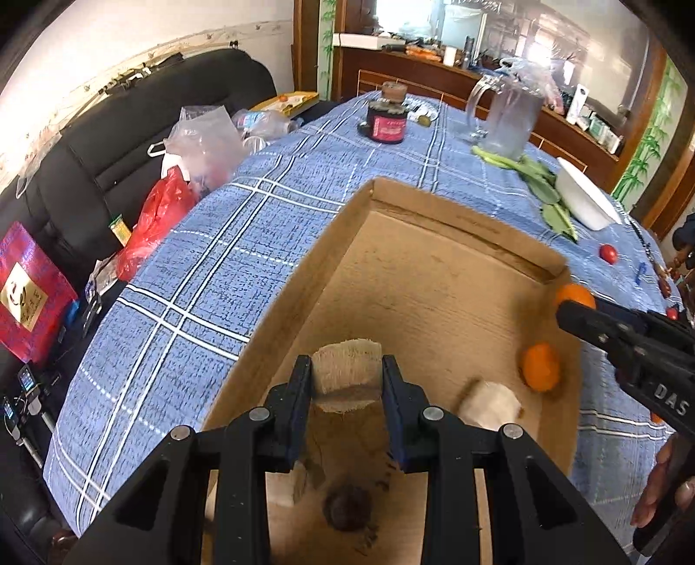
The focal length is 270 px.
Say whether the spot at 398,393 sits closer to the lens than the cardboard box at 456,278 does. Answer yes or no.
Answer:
yes
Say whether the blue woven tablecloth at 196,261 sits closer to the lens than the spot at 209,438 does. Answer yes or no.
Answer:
no
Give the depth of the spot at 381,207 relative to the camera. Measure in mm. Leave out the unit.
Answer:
240
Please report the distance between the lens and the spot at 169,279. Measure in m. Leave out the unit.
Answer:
0.18
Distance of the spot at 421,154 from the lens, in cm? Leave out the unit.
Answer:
33
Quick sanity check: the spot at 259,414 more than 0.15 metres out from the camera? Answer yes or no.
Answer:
no
